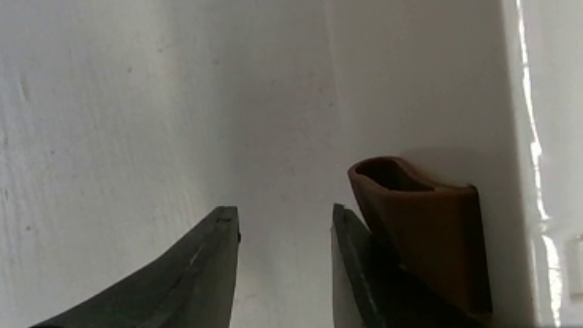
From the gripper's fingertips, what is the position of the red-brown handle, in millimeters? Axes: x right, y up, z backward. [25, 6, 53]
